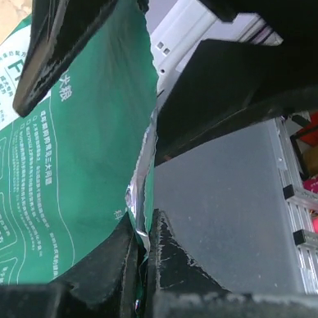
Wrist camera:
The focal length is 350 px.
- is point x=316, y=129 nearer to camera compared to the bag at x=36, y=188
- No.
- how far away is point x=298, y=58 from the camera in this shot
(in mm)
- Around 128 millimeters.
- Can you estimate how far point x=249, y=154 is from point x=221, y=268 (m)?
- Around 0.311 meters.
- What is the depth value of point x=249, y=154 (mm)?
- Around 818 millimeters.
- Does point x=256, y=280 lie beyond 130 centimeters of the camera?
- No.
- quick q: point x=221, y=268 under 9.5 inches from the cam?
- No.
